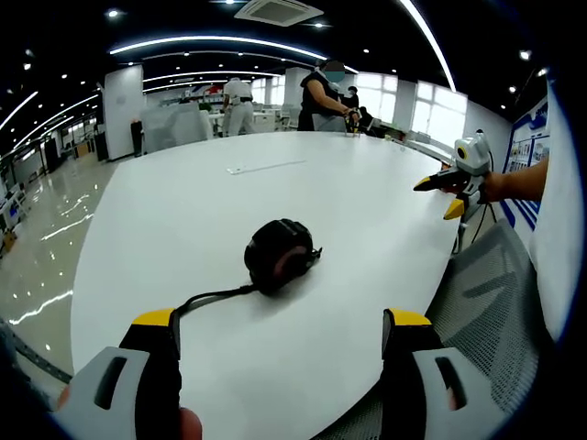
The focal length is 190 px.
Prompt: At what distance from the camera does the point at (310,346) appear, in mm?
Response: From the viewpoint of this photo, the point at (310,346) is 182 millimeters away.

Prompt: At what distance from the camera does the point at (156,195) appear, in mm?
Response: From the viewpoint of this photo, the point at (156,195) is 427 millimeters away.

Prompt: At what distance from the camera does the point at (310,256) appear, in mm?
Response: From the viewpoint of this photo, the point at (310,256) is 251 millimeters away.

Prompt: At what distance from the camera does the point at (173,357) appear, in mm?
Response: From the viewpoint of this photo, the point at (173,357) is 62 millimeters away.

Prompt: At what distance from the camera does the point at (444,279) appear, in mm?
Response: From the viewpoint of this photo, the point at (444,279) is 279 millimeters away.

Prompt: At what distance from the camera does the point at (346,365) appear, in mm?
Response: From the viewpoint of this photo, the point at (346,365) is 163 millimeters away.

